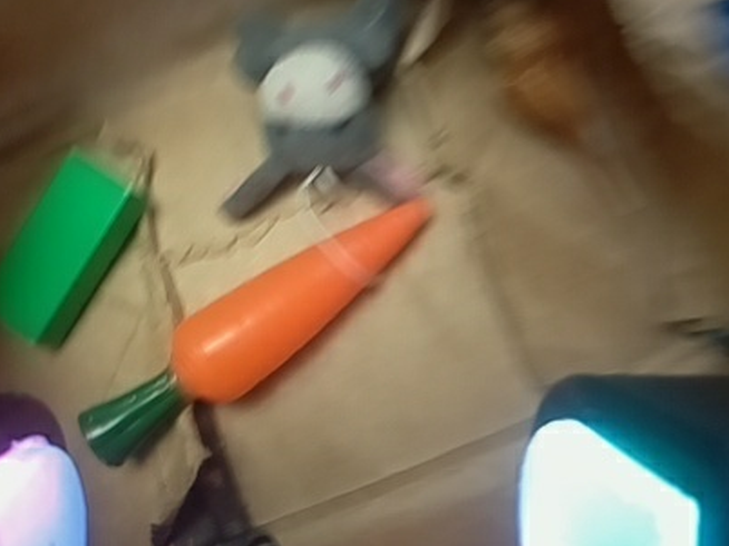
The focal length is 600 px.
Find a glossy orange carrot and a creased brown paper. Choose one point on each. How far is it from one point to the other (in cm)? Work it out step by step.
Glossy orange carrot: at (285, 303), depth ≈ 19.3 cm
Creased brown paper: at (494, 307), depth ≈ 20.5 cm
Difference in the image plane ≈ 7.2 cm
Depth difference = 20.5 - 19.3 = 1.2 cm
Total distance = √(difference in the image plane² + depth difference²) = √(7.2² + 1.2²) = 7.3 cm
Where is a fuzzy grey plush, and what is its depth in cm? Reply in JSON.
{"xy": [316, 87], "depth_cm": 19.0}
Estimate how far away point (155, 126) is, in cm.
23.7
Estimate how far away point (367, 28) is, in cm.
19.9
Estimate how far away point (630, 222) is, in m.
0.203
